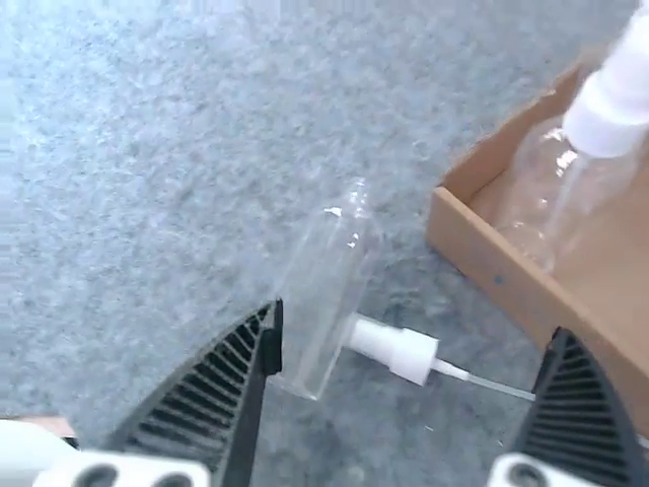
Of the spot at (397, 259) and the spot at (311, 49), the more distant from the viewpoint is the spot at (311, 49).
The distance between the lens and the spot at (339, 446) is 21.5 cm.
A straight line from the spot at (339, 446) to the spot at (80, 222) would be 20.4 cm long.
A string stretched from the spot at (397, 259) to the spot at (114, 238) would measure 16.9 cm.
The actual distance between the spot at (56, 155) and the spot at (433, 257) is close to 25.7 cm.
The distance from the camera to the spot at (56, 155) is 30.8 cm.
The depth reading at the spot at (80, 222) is 28.3 cm.
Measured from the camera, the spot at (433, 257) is 25.5 cm away.
